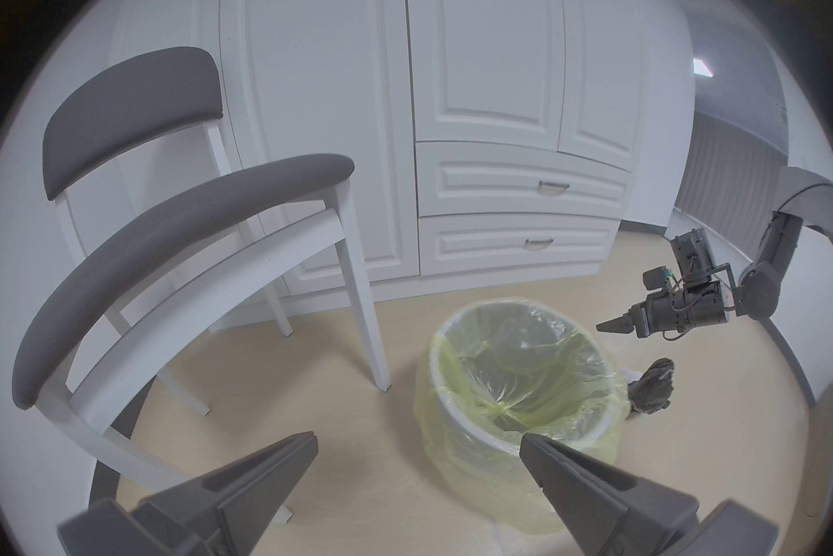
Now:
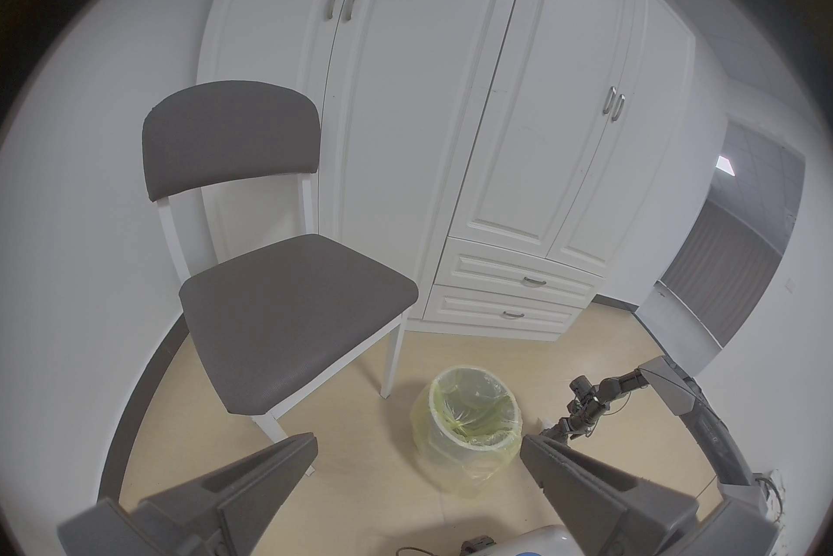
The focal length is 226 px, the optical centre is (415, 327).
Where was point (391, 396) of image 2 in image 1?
[393, 386]
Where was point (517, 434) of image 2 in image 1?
[623, 400]
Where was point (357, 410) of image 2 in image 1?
[346, 415]
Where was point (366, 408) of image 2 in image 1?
[358, 410]
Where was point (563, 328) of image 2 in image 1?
[602, 252]
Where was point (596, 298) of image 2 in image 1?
[621, 224]
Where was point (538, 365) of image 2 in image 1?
[588, 303]
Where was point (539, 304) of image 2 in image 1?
[567, 220]
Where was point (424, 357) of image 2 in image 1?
[434, 323]
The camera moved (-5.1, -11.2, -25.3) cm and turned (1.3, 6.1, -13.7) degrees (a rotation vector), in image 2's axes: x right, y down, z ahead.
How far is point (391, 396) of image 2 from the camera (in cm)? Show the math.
In image 1: (393, 386)
Lens distortion: small
With the camera's turn undone = (393, 386) rotated by (-1.3, -6.1, 13.7) degrees = (354, 383)
Disparity in x = 354 - 391 = -37 px
Pixels from centre = 354 - 415 = -61 px
Depth = (focal length × move right - pixels from centre × move ahead) / disparity = (226 × (-5.1) - (-61) × (-25.3)) / (-37) = (-1152.6 - 1543.3) / (-37) = -2695.9 / (-37) = 72.9 cm
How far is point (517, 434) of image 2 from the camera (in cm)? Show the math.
In image 1: (623, 400)
Lens distortion: too large to triangulate
Estimated depth ≈ 46.5 cm
